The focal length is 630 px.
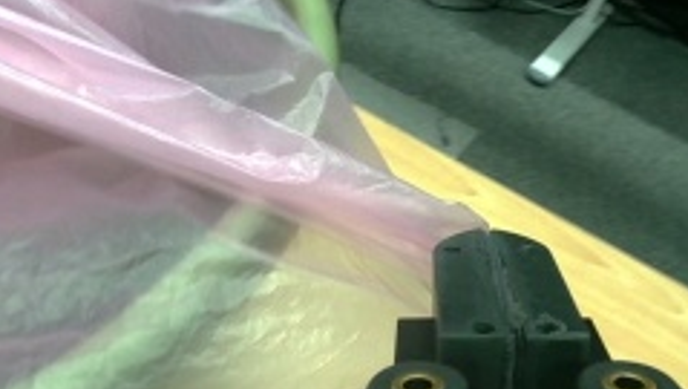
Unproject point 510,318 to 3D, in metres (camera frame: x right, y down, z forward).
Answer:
(0.022, 0.017, 0.081)

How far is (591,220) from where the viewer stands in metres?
1.296

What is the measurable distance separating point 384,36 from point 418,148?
127.5cm

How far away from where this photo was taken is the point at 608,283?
13.91 inches

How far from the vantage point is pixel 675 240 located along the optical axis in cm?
128.9

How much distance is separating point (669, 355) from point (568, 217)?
102.0cm

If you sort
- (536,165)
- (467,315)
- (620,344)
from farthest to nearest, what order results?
1. (536,165)
2. (620,344)
3. (467,315)

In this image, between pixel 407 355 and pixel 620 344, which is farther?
pixel 620 344

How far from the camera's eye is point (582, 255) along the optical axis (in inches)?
14.44

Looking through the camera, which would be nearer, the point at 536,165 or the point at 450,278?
the point at 450,278

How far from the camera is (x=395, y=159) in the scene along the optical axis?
0.400 metres

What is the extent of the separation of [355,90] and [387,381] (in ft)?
4.673

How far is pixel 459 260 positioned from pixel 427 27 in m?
1.645

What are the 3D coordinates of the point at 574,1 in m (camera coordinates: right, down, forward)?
(0.702, -0.588, 1.866)

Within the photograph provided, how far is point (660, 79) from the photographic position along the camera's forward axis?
1685mm

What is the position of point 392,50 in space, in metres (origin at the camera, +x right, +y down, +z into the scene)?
(0.128, -0.357, 1.591)

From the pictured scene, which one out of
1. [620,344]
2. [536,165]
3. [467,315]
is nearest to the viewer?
[467,315]

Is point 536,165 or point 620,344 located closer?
point 620,344

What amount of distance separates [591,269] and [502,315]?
1.008ft

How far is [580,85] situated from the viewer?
5.278 ft

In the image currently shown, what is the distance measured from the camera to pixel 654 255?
125.6 cm

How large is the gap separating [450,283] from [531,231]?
301 millimetres

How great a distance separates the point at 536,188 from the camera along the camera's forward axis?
1.340 metres
